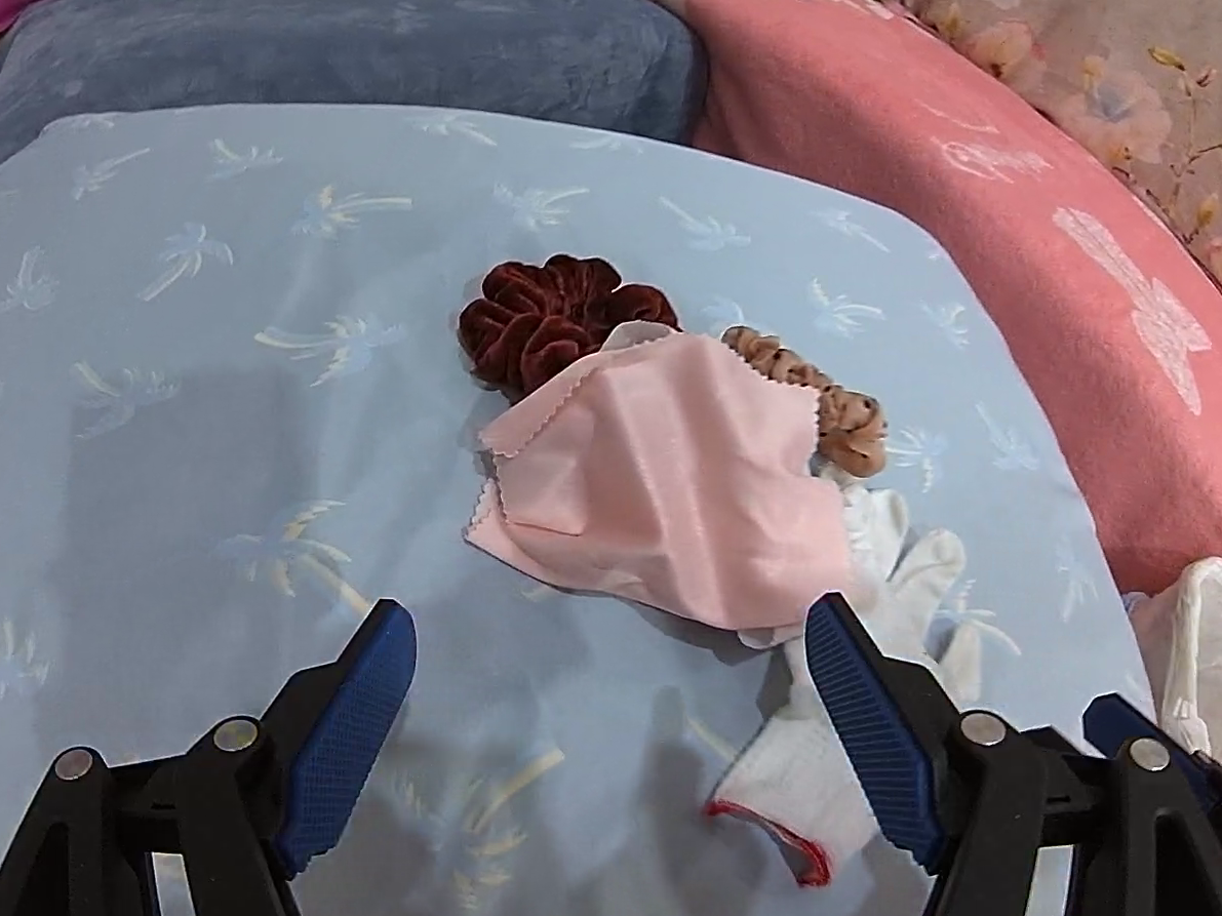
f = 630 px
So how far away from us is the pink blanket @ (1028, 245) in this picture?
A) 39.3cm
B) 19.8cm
A) 39.3cm
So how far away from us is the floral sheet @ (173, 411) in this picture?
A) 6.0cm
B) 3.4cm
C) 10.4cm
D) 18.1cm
D) 18.1cm
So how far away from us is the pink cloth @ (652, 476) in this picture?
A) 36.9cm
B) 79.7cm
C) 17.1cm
C) 17.1cm
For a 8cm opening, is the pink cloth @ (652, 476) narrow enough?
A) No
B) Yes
A) No
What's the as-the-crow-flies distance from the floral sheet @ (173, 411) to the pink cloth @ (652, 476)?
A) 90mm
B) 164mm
B) 164mm
